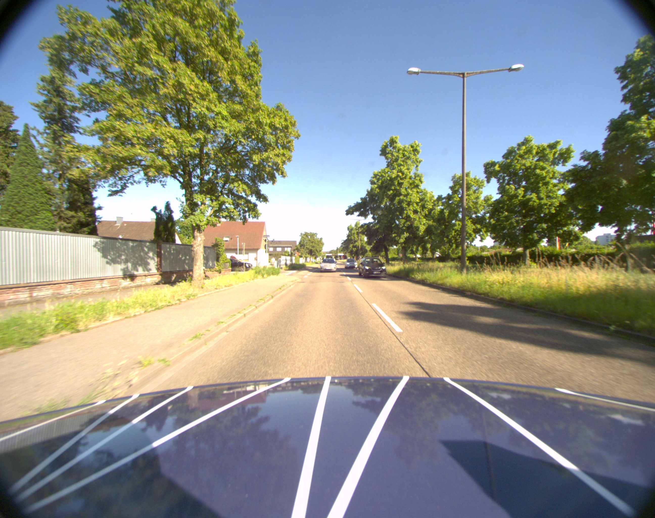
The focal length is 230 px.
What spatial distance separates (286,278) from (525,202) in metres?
26.8

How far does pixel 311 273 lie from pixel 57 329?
879 inches

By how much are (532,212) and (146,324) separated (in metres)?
32.2

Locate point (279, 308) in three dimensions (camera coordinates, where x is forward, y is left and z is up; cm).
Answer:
(792, 171, -163)

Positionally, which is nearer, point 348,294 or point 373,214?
point 348,294

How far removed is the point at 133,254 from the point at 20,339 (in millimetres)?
7503

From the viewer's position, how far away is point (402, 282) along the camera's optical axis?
15.7 metres

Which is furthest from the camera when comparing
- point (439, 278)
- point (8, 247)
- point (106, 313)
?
point (439, 278)

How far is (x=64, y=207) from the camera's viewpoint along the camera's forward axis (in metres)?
8.30

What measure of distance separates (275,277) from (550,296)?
16.3 metres

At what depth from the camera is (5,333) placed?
13.0 feet

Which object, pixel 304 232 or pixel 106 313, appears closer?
pixel 106 313

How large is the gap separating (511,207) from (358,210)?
16.7 meters

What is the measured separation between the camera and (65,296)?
7704 millimetres

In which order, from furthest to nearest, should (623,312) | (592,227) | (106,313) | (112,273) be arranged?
(592,227)
(112,273)
(106,313)
(623,312)

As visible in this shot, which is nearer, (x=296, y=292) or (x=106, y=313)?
(x=106, y=313)

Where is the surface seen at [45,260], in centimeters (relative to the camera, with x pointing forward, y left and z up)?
(720, 887, 3)

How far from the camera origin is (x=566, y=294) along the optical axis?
630cm

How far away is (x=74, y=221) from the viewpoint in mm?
8457

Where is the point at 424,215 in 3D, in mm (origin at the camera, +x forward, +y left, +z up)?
(21075, -8805, 4225)

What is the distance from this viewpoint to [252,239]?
1450 inches

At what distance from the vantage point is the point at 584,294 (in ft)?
19.2

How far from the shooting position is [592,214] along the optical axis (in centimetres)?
1533
